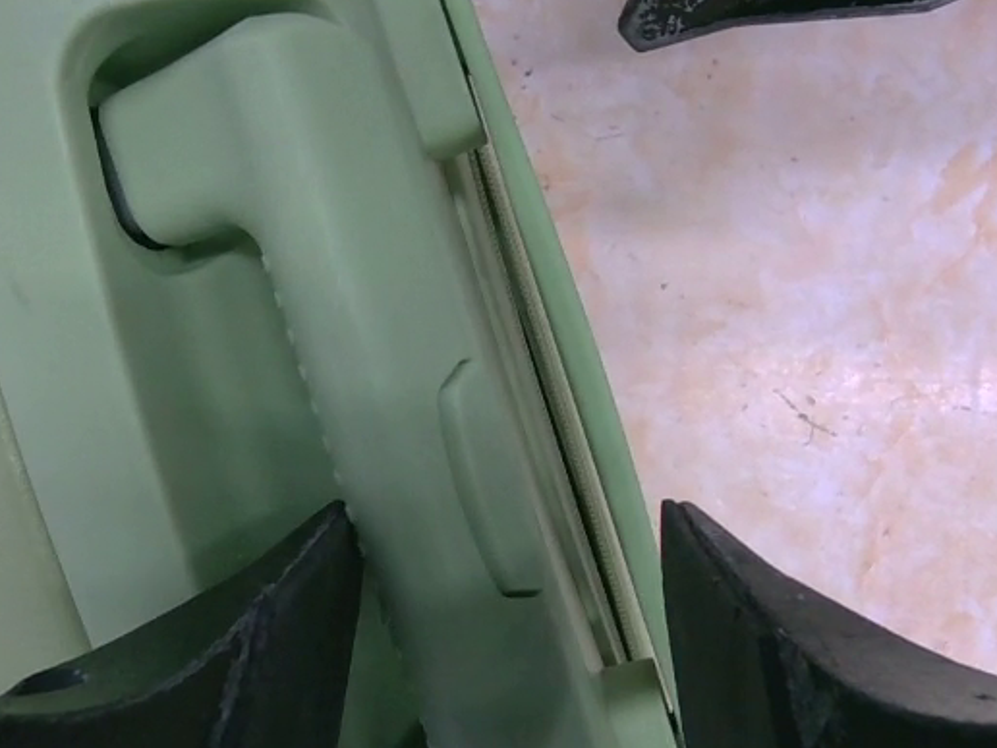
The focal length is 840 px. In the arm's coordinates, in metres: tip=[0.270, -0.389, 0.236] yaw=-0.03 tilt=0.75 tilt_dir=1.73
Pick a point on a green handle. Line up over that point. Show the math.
Green handle: pixel (395, 389)
Going straight down, the gripper lands at: (510, 516)
Error right in the picture ~ -0.015 m
Error up in the picture ~ 0.025 m
Picture right, in the arm's axes = (cos(yaw), sin(yaw)) = (cos(-0.03), sin(-0.03)) = (1.000, -0.030)
Picture up, in the arm's axes = (-sin(yaw), cos(yaw)) = (0.030, 1.000)
Move = error right * picture right + error up * picture up = -0.015 * (1.000, -0.030) + 0.025 * (0.030, 1.000) = (-0.014, 0.025) m
New position = tip + move = (0.270, -0.389) + (-0.014, 0.025) = (0.256, -0.364) m
Distance to move = sqrt((-0.014)**2 + 0.025**2) = 0.029 m
Lined up to begin with (within 0.02 m)? 0.029 >= 0.02, so no
